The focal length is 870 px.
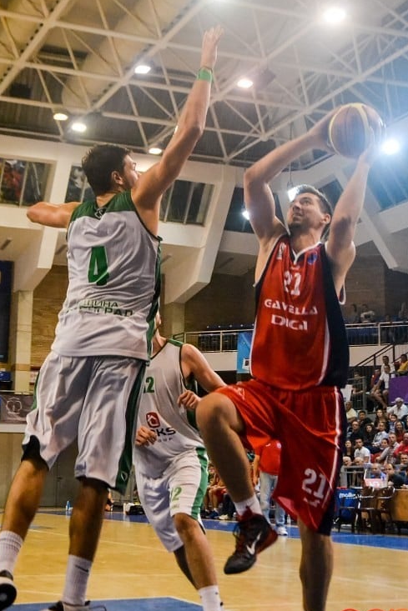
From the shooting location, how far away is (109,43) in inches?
843

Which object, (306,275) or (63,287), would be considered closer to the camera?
(306,275)

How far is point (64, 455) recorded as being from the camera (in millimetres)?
29635

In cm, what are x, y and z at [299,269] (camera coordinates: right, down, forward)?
(50, -19, 458)

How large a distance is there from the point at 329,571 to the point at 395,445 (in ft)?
47.5

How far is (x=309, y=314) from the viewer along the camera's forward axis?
176 inches

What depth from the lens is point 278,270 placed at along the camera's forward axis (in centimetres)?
461

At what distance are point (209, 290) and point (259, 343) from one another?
2870 centimetres

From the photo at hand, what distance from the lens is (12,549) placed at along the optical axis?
381 cm

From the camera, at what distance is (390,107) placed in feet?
76.1

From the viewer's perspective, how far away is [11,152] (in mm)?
25890

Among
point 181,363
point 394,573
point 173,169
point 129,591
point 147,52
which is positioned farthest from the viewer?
point 147,52

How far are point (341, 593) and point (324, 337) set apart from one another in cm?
384

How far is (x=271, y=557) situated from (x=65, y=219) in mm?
7547

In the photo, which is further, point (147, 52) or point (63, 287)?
point (63, 287)

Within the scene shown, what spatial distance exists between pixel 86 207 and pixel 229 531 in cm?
1269

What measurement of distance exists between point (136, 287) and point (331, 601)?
3.84 m

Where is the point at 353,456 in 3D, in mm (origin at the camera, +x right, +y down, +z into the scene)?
(3368, 3402, 19683)

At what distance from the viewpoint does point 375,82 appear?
77.7 feet

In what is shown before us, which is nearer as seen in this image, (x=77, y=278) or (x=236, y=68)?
(x=77, y=278)

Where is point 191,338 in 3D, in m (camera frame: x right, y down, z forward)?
(-0.45, 1.20, 31.33)

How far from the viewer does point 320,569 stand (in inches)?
164

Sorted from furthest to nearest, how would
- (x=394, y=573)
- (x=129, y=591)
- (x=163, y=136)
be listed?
(x=163, y=136) → (x=394, y=573) → (x=129, y=591)
